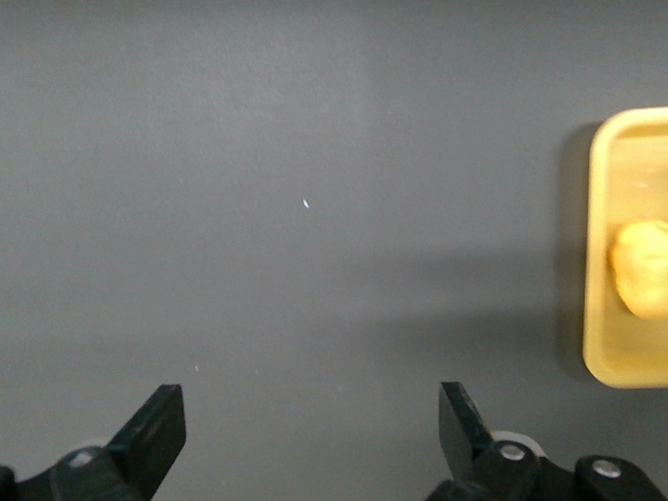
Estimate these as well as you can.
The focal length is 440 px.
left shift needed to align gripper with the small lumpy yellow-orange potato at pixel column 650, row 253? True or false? false
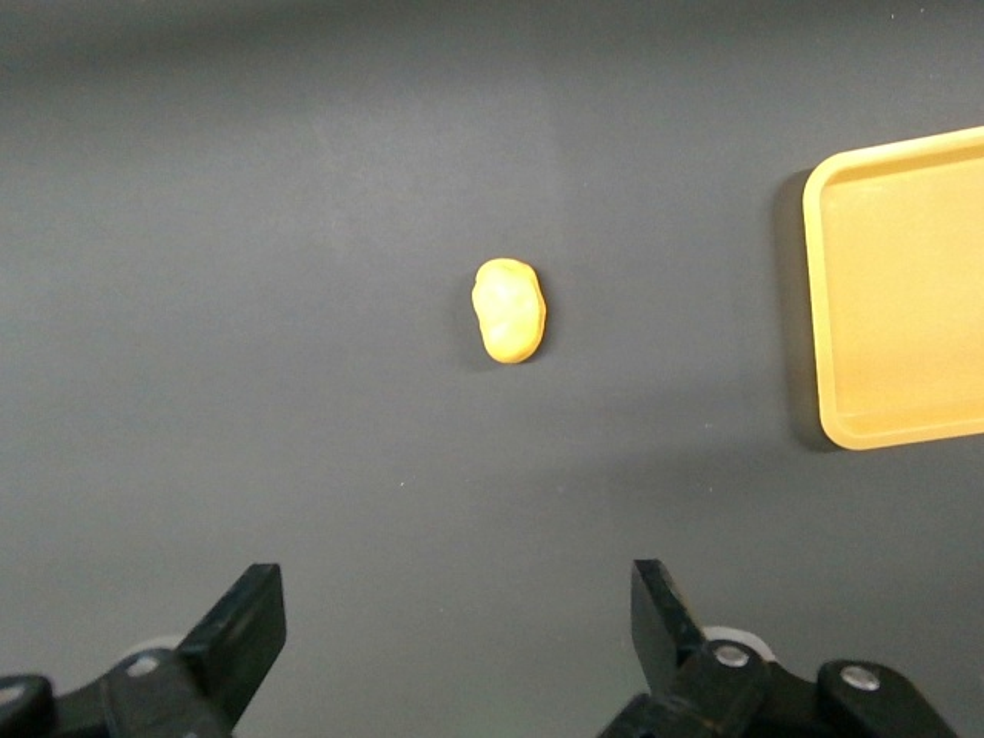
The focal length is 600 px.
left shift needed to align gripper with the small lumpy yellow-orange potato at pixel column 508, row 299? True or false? false
